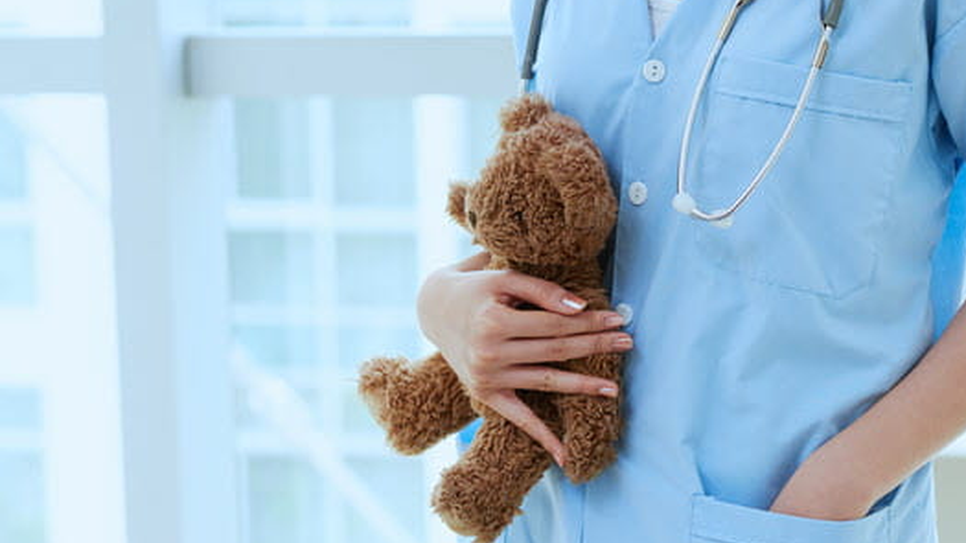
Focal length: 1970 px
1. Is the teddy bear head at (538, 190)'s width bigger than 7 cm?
yes
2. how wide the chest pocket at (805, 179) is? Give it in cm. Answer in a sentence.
That'd be about 12.0 cm.
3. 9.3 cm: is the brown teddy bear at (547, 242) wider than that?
yes
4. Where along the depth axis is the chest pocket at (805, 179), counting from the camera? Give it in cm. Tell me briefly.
Close to 112.6 cm.
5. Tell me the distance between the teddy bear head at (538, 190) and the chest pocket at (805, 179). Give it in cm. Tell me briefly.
15.4 cm or so.
